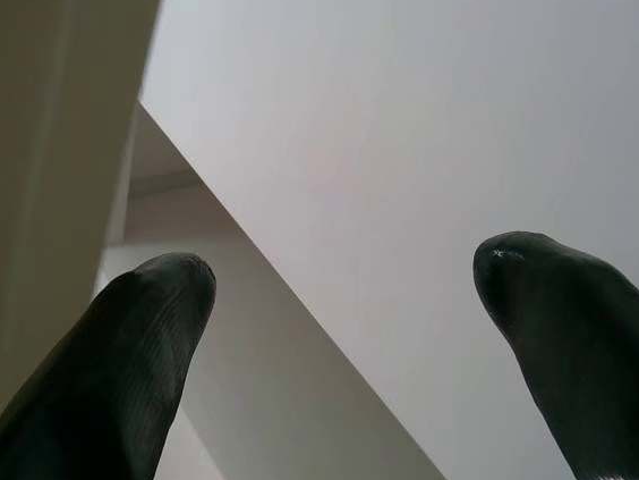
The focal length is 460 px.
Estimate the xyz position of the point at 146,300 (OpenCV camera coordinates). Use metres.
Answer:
(-0.028, 0.010, 0.073)

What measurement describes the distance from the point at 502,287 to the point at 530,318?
1.0cm

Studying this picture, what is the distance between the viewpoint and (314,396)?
0.850m

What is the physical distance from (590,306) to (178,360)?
2.68 inches

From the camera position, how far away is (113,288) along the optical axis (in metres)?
0.072

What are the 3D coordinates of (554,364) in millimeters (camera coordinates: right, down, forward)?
(39, 21, 78)

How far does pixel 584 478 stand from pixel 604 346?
0.021m

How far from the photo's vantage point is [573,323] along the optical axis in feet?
0.241

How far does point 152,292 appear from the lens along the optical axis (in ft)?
0.247

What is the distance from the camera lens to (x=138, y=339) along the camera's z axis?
68 millimetres

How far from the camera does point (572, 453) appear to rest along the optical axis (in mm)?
74

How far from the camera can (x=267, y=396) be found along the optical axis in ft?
2.827

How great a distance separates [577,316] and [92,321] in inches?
2.90

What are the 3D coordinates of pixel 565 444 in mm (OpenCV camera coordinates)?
(40, 33, 76)

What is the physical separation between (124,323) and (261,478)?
2.903 feet

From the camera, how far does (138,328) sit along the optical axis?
69 millimetres

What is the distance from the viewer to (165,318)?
76 millimetres

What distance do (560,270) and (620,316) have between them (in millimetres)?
13
